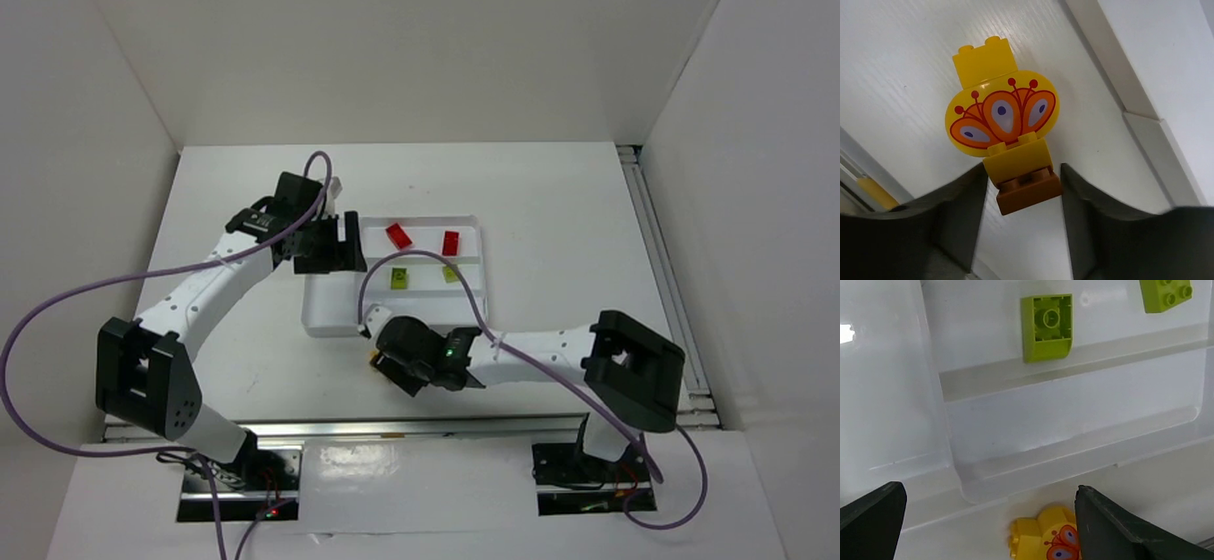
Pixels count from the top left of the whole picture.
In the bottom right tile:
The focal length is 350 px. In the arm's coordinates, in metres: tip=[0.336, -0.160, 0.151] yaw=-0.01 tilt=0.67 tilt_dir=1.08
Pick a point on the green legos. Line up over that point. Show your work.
Green legos: pixel (1046, 324)
Going straight down, the gripper lands at: (933, 424)
Offset right in the picture ≈ 0.079 m
Offset up in the picture ≈ 0.073 m
Picture right, in the arm's axes = (cos(yaw), sin(yaw)) = (cos(-0.01), sin(-0.01)) = (1.000, -0.010)
Picture up, in the arm's axes = (-sin(yaw), cos(yaw)) = (0.010, 1.000)
Move = offset right · picture right + offset up · picture up = 0.079 · (1.000, -0.010) + 0.073 · (0.010, 1.000) = (0.080, 0.072) m
Target = tip + move = (0.336, -0.160) + (0.080, 0.072) = (0.416, -0.088) m
Length of the move = √(0.080² + 0.072²) = 0.108 m
Lined up already (within 0.02 m)? 0.108 ≥ 0.02, so no
